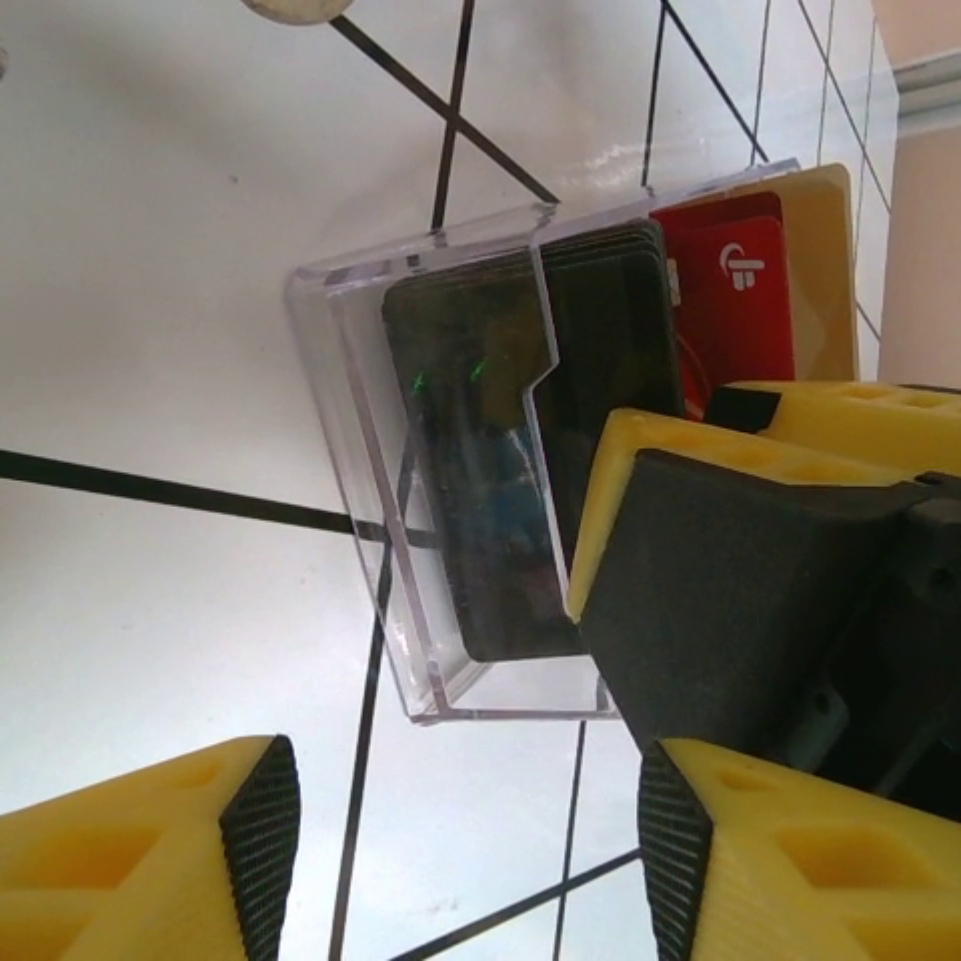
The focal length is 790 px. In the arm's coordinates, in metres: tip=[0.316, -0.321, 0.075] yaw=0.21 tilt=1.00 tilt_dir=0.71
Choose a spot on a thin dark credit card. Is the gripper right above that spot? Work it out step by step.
Thin dark credit card: pixel (471, 351)
Where the gripper would land: (151, 678)
Gap right in the image ≈ 0.051 m
Gap up in the image ≈ 0.058 m
Image right, in the arm's axes = (cos(yaw), sin(yaw)) = (cos(0.21), sin(0.21)) = (0.978, 0.208)
Image up, in the arm's axes = (-sin(yaw), cos(yaw)) = (-0.208, 0.978)
Move = gap right * image right + gap up * image up = 0.051 * (0.978, 0.208) + 0.058 * (-0.208, 0.978) = (0.038, 0.067) m
Goal = tip + move = (0.316, -0.321) + (0.038, 0.067) = (0.354, -0.254) m
Length of the move = sqrt(0.038^2 + 0.067^2) = 0.077 m
Lined up (within 0.02 m)? 0.077 >= 0.02, so no
